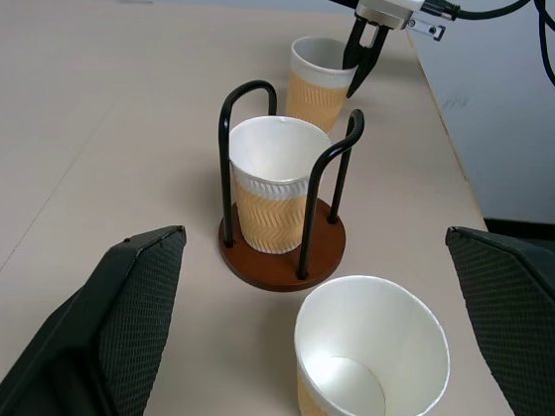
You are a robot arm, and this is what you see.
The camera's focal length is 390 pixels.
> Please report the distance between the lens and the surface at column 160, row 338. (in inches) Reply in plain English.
The depth of the surface at column 160, row 338 is 3.3 in.
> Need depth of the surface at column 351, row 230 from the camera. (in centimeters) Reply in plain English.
The surface at column 351, row 230 has a depth from the camera of 34.3 cm.
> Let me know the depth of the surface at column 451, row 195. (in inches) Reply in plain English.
The camera is separated from the surface at column 451, row 195 by 14.9 in.
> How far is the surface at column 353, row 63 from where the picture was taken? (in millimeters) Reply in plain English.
The distance between the lens and the surface at column 353, row 63 is 374 mm.
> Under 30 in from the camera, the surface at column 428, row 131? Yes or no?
Yes.
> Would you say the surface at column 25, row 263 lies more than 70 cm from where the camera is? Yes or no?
No.
